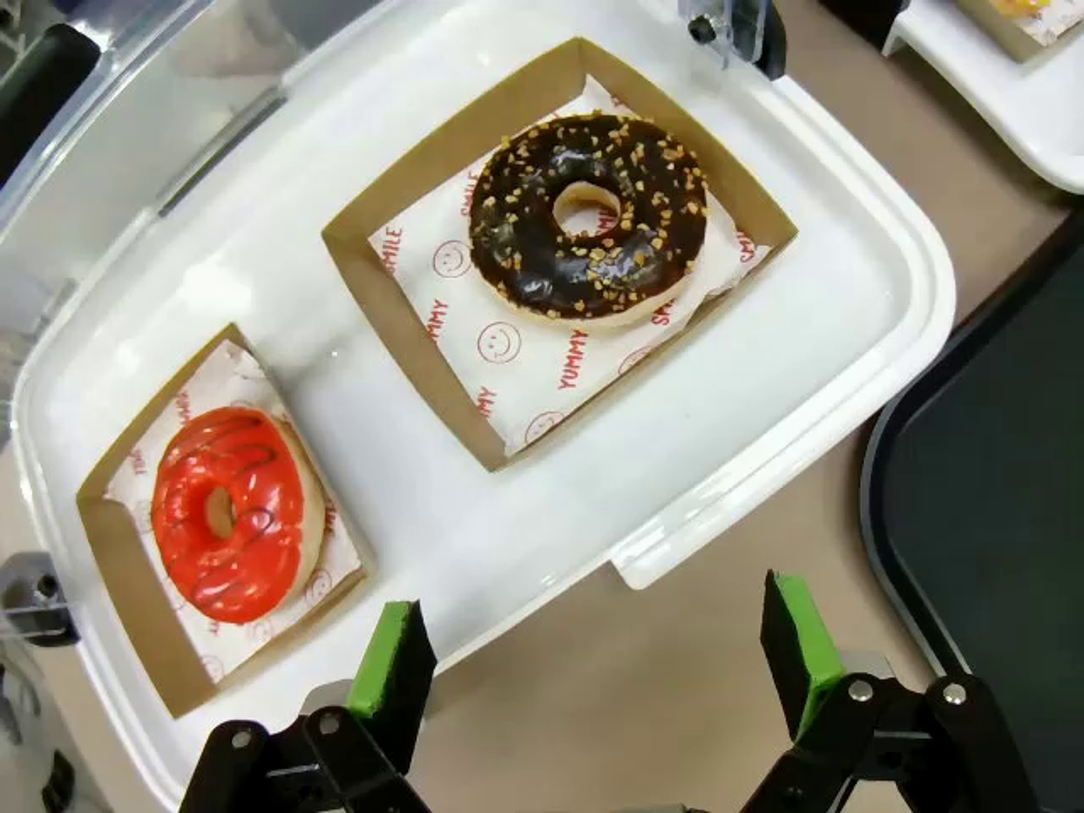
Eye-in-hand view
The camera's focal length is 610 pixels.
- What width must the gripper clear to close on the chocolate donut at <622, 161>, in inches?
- 3.5 inches
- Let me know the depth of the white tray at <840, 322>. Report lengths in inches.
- Somewhere near 8.5 inches.
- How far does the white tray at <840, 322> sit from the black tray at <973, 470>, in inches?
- Roughly 3.3 inches in a straight line.
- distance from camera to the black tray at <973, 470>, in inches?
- Around 8.1 inches.
